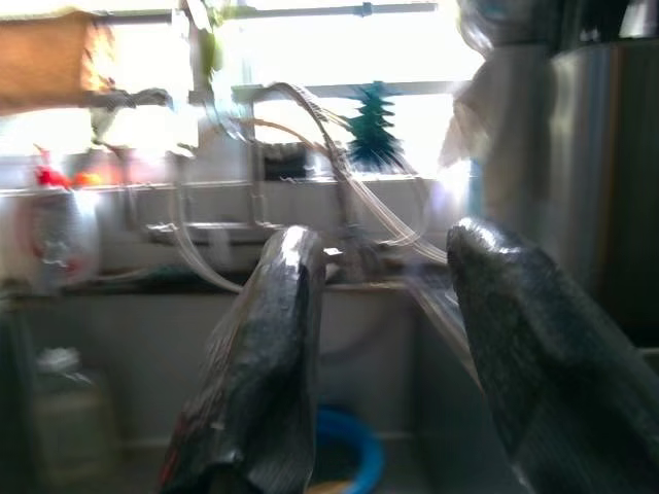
depth from camera for the point at x=520, y=35
(in inches)
About 16.4 inches.
depth from camera for the point at x=162, y=272
(in inches)
About 20.8 inches.
depth from camera for the point at x=564, y=197
(in inches)
About 13.4 inches.
depth from camera for the point at x=42, y=183
(in inches)
About 20.6 inches.
depth from camera for the point at x=15, y=53
(in inches)
About 21.3 inches.
depth from camera for the point at x=387, y=20
(in inches)
About 21.9 inches.
Depth reading at the point at x=35, y=302, in inches?
About 20.7 inches.
